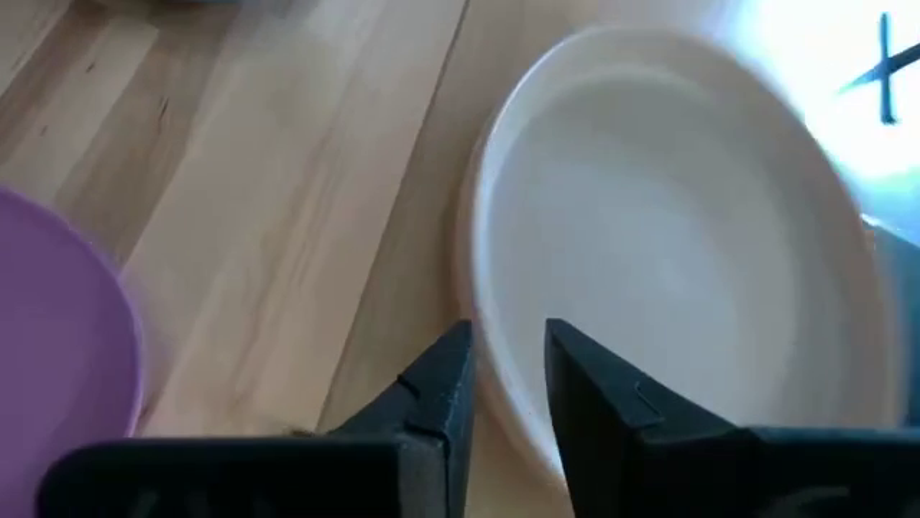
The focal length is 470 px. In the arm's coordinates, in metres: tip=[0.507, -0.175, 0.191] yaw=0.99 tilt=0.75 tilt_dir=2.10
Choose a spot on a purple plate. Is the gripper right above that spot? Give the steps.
Purple plate: at (68, 324)
Where the gripper would land: (361, 376)
Error right in the image ≈ -0.146 m
Error up in the image ≈ 0.020 m
Image right, in the arm's axes = (cos(yaw), sin(yaw)) = (cos(0.99), sin(0.99)) = (0.549, 0.836)
Image up, in the arm's axes = (-sin(yaw), cos(yaw)) = (-0.836, 0.549)
Move = error right × image right + error up × image up = -0.146 × (0.549, 0.836) + 0.020 × (-0.836, 0.549) = (-0.097, -0.111) m
Target = tip + move = (0.507, -0.175) + (-0.097, -0.111) = (0.410, -0.286) m
Distance to move = √((-0.097)² + (-0.111)²) = 0.147 m
Lined up (within 0.02 m)? 0.147 ≥ 0.02, so no
